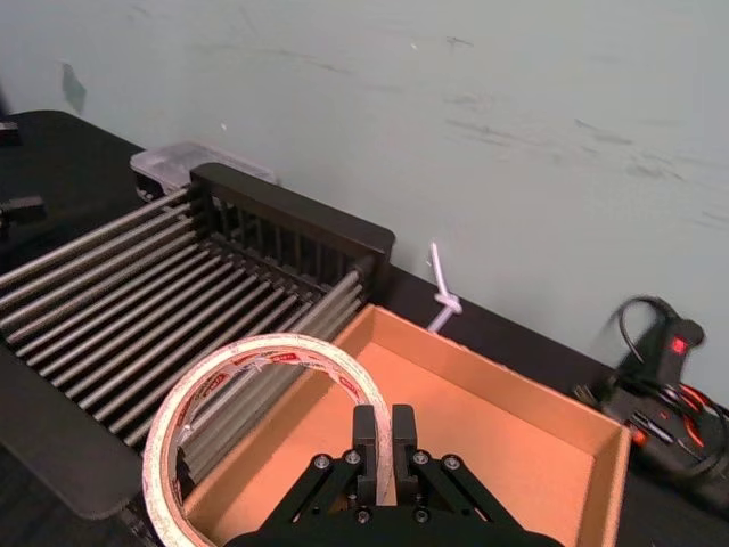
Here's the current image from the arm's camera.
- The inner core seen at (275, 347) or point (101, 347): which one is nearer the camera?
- The inner core seen at (275, 347).
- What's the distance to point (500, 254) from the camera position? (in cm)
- Approximately 40.0 cm.
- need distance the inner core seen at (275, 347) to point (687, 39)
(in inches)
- Approximately 11.4 in.
